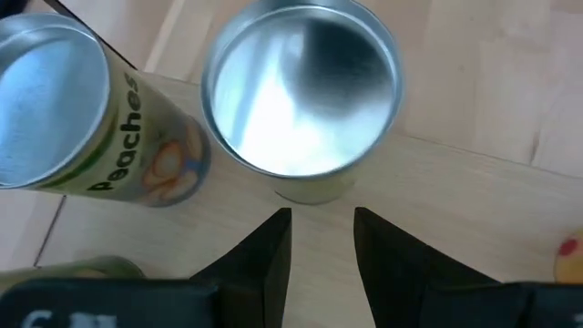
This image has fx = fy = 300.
<question>fingers to the can @ (100, 140) how far
Roughly is fine.</question>
<answer>0.09 m.</answer>
